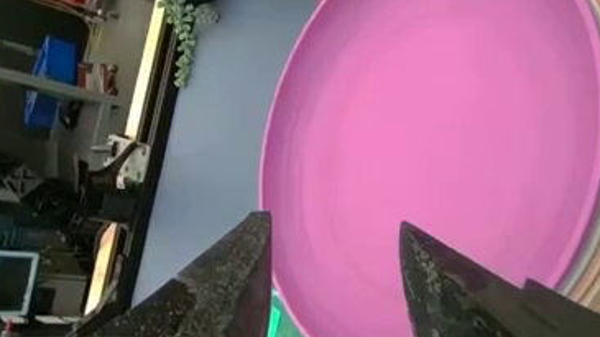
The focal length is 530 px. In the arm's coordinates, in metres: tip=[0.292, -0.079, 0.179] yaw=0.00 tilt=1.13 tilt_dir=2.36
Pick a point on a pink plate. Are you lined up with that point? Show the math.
Pink plate: at (441, 119)
Where the gripper would land if lowered straight down: (588, 261)
Error right in the image ≈ -0.060 m
Error up in the image ≈ 0.069 m
Image right, in the arm's axes = (cos(yaw), sin(yaw)) = (cos(0.00), sin(0.00)) = (1.000, 0.000)
Image up, in the arm's axes = (-sin(yaw), cos(yaw)) = (0.000, 1.000)
Move = error right * image right + error up * image up = -0.060 * (1.000, 0.000) + 0.069 * (0.000, 1.000) = (-0.060, 0.069) m
Goal = tip + move = (0.292, -0.079) + (-0.060, 0.069) = (0.232, -0.010) m
Distance to move = sqrt((-0.060)^2 + 0.069^2) = 0.091 m
Lined up (within 0.02 m)? 0.091 >= 0.02, so no
